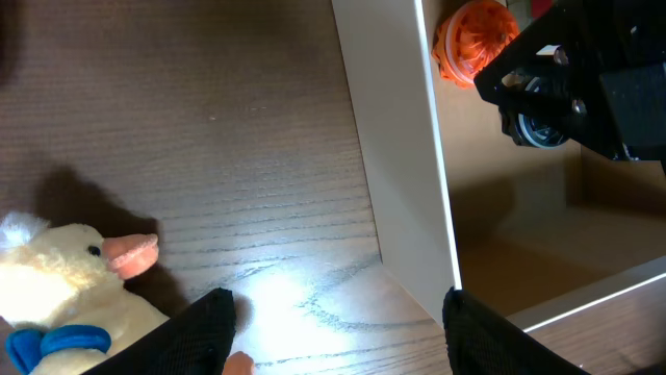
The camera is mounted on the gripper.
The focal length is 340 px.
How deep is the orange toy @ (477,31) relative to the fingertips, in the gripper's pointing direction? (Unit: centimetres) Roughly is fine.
About 16 centimetres along the axis.
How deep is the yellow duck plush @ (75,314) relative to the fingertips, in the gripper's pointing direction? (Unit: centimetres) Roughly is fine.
About 4 centimetres along the axis.
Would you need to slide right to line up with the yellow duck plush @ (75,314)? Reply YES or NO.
NO
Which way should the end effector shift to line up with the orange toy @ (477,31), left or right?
Right, no doubt.
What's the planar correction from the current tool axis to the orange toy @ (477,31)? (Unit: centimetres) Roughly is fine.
Move the gripper 9 centimetres to the right and 7 centimetres up.
